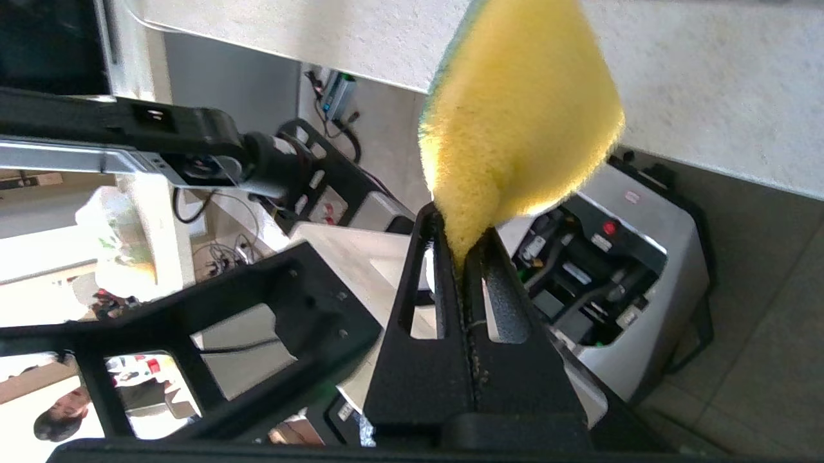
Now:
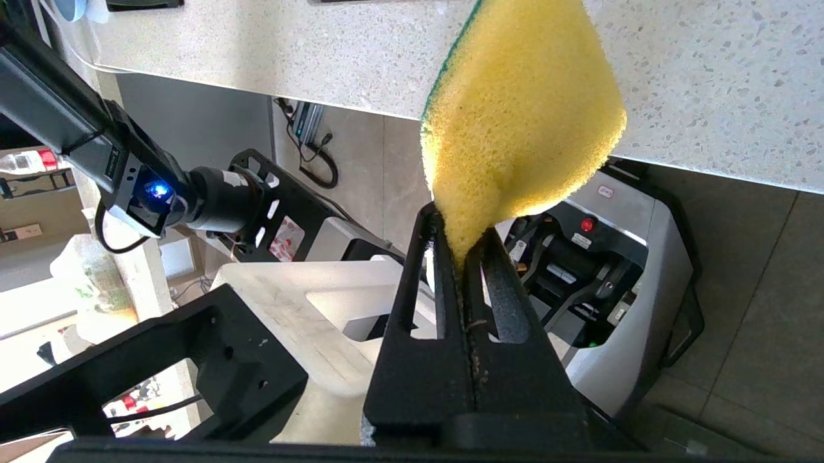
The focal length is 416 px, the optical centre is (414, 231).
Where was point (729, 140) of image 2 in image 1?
[794, 155]
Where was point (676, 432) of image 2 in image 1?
[670, 438]
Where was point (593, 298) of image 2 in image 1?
[604, 301]
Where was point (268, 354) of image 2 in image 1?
[346, 307]
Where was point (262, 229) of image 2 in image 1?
[304, 197]
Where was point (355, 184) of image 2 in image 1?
[378, 165]
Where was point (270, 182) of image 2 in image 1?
[317, 153]
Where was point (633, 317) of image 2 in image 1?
[643, 322]
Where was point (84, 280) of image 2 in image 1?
[108, 231]
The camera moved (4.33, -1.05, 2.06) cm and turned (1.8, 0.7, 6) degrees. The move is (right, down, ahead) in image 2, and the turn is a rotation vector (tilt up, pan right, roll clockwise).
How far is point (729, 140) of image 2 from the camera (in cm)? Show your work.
Match in image 1: (794, 155)
Lens distortion: small
With the camera's turn undone = (794, 155) rotated by (-1.8, -0.7, -6) degrees = (773, 131)
Parallax in x = 773 - 729 = 44 px
Pixels from centre = 773 - 414 = 359 px
Depth = (focal length * move right - pixels from centre * move ahead) / parallax = (416 * 4.33 - 359 * 2.06) / 44 = (1801.28 - 739.54) / 44 = 1061.74 / 44 = 24.1 cm
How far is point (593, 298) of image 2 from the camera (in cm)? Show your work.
Match in image 1: (604, 301)
Lens distortion: small
With the camera's turn undone = (604, 301) rotated by (-1.8, -0.7, -6) degrees = (606, 294)
Parallax in x = 606 - 593 = 13 px
Pixels from centre = 606 - 414 = 192 px
Depth = (focal length * move right - pixels from centre * move ahead) / parallax = (416 * 4.33 - 192 * 2.06) / 13 = (1801.28 - 395.52) / 13 = 1405.76 / 13 = 108.1 cm
